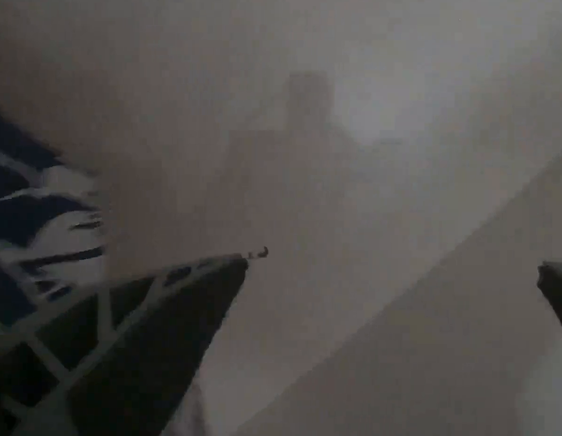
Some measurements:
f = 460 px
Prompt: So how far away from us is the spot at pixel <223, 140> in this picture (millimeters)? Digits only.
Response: 385

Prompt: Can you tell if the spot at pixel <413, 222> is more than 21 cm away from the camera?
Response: yes

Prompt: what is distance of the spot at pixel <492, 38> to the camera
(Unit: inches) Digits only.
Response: 15.1

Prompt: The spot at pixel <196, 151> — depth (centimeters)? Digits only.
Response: 38.5

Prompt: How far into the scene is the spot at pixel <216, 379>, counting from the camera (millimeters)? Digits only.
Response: 548

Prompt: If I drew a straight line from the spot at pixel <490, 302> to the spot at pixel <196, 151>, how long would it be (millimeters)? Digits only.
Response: 338

